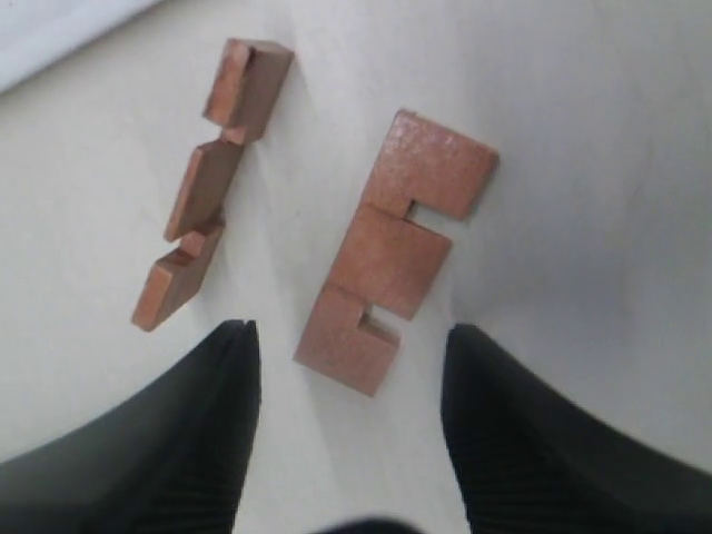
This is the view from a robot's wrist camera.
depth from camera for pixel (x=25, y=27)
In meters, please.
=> The depth is 0.145 meters.
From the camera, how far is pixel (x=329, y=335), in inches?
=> Maybe 5.9 inches.
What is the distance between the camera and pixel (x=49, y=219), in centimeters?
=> Roughly 16.5 centimeters from the viewpoint.
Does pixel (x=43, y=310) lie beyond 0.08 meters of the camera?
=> yes
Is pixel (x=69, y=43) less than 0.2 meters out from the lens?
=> yes
